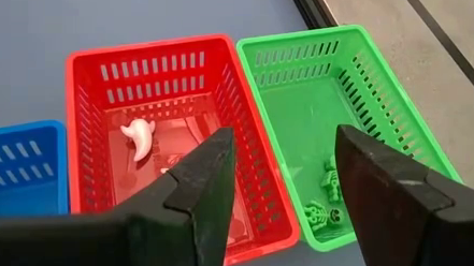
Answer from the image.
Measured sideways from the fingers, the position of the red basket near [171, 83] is 7.2 centimetres left.
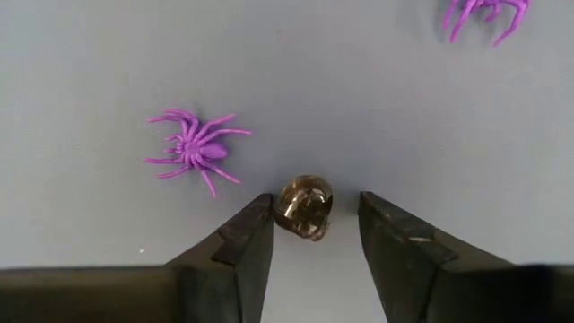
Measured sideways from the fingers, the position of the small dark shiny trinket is 0.4 centimetres left.
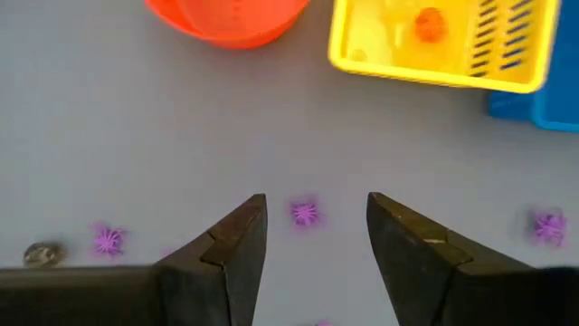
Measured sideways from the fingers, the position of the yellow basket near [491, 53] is 11.9 centimetres right.
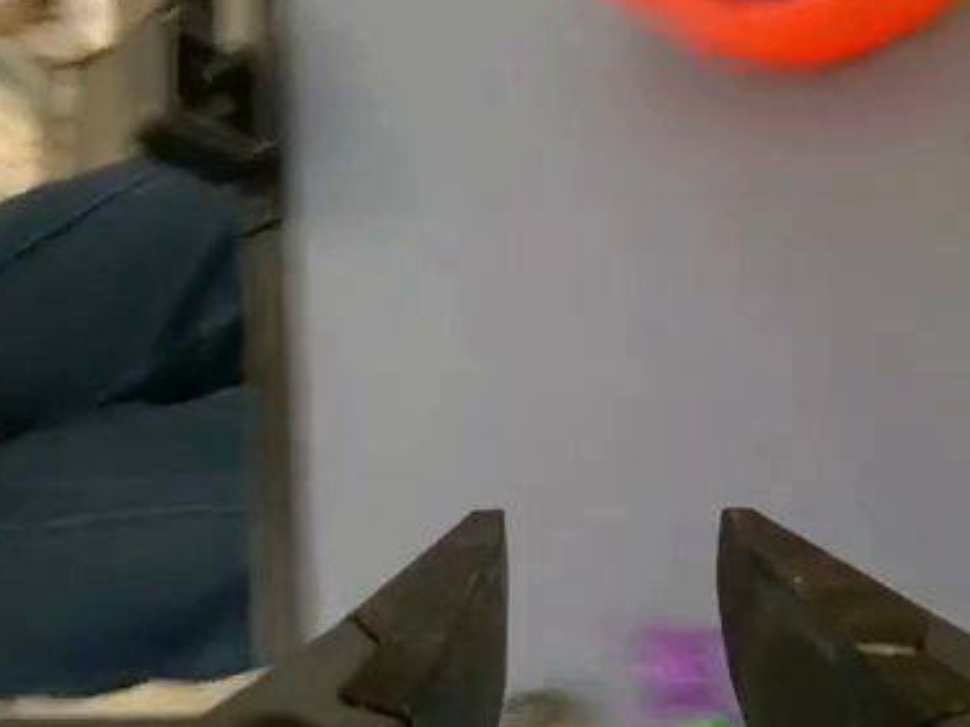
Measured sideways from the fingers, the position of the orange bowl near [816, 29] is 5.4 centimetres right.
